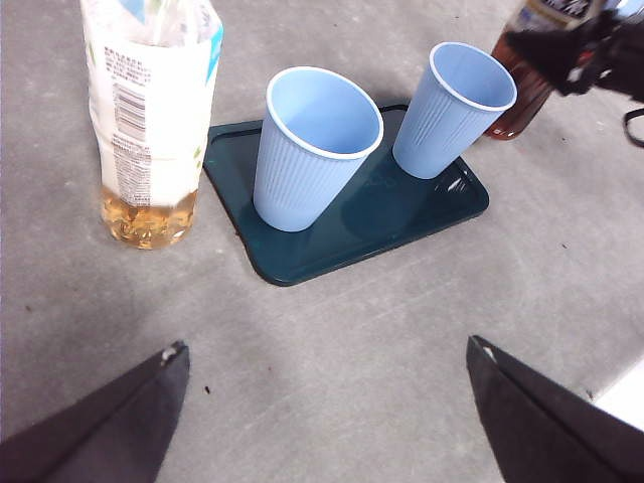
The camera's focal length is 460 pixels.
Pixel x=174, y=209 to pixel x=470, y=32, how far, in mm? Just about 560mm.
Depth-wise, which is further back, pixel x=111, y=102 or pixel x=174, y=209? It's pixel x=174, y=209.
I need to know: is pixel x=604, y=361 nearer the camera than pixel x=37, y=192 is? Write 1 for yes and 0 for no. 0
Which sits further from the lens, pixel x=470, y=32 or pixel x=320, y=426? Probably pixel x=470, y=32.
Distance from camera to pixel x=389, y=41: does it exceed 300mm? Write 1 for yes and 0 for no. 1
